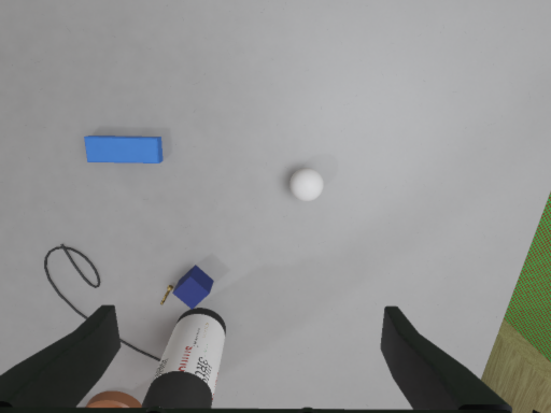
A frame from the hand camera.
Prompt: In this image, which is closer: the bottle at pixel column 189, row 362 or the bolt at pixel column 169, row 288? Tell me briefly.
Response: The bottle, it seems.

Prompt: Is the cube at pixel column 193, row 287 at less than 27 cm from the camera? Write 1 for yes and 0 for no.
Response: 0

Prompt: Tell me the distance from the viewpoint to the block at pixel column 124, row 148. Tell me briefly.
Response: Maybe 39.1 cm.

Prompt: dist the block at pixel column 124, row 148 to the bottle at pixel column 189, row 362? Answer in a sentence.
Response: I'd say 24.8 cm.

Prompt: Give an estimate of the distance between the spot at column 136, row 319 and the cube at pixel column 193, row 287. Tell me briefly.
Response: About 11.8 cm, straight-line.

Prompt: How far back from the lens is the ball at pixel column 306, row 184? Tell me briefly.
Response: Roughly 38.5 cm.

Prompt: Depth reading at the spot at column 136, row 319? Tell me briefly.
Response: 47.7 cm, roughly.

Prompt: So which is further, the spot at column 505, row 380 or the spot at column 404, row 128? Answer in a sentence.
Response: The spot at column 505, row 380 is further.

